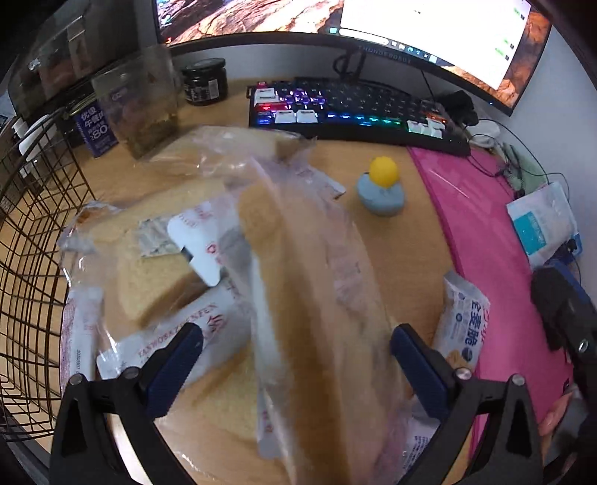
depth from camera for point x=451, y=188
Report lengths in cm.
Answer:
21.7 centimetres
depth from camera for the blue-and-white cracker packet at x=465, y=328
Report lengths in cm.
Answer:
11.8 centimetres
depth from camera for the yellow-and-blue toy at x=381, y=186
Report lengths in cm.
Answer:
17.6 centimetres
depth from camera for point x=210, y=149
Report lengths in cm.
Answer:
16.6 centimetres
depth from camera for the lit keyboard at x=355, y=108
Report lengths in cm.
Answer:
23.1 centimetres
